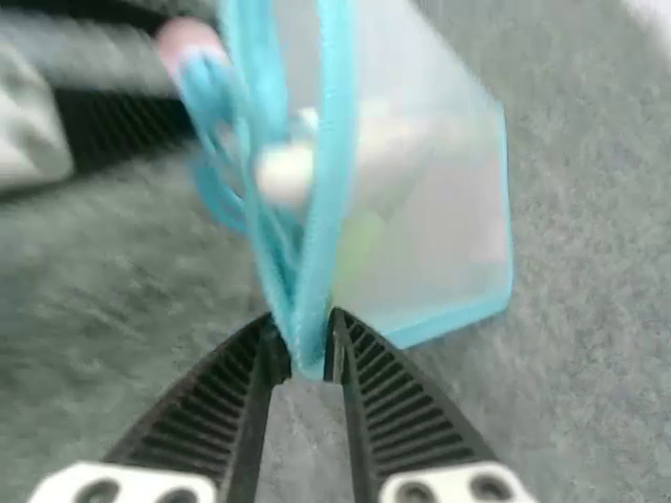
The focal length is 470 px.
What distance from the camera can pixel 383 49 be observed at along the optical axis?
0.926ft

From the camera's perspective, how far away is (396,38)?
290 mm

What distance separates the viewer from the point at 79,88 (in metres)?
0.097

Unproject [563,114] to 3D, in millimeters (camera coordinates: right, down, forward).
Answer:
(148, -93, 322)

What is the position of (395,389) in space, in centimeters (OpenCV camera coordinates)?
(1.0, 2.9, 9.8)

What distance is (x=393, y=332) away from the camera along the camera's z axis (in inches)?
9.57

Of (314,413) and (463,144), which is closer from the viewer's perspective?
(314,413)

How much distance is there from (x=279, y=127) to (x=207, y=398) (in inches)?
2.33

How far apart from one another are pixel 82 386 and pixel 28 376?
0.072ft

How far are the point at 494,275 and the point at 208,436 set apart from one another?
22.7 cm

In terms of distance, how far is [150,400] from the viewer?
0.709ft

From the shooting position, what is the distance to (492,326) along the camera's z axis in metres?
0.275

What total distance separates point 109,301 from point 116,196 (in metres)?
0.051

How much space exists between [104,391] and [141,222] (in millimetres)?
79

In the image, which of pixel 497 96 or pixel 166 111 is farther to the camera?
pixel 497 96

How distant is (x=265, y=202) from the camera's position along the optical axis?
105mm

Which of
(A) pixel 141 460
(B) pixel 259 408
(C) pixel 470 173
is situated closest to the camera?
(A) pixel 141 460

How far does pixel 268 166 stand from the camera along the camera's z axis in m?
0.101

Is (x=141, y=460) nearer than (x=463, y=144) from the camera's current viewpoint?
Yes

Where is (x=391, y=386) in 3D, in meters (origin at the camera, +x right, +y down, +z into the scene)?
(0.010, 0.028, 0.099)

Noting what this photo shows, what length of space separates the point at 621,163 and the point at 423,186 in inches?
6.31

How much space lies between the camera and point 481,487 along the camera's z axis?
7.5 cm

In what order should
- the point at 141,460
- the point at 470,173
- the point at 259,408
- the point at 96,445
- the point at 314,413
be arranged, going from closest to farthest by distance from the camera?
the point at 141,460 < the point at 259,408 < the point at 96,445 < the point at 314,413 < the point at 470,173
